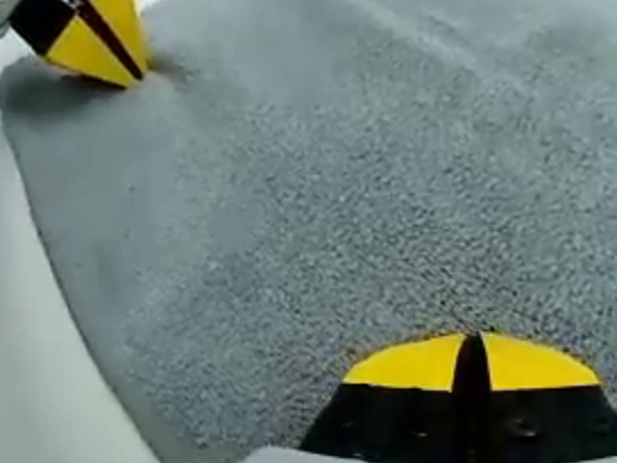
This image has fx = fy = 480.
which of pixel x=357, y=1 and pixel x=561, y=135 does the camera see from farther away
Probably pixel x=357, y=1.
I need the depth offset of pixel x=425, y=5 relative to pixel x=239, y=219, please.
Around 5.8 centimetres, I think.
In this picture, how far from the camera is pixel x=336, y=39?
20.1 centimetres from the camera.
For pixel x=257, y=171 and pixel x=527, y=323, whose distance to the camera is larger?
My answer is pixel x=257, y=171.
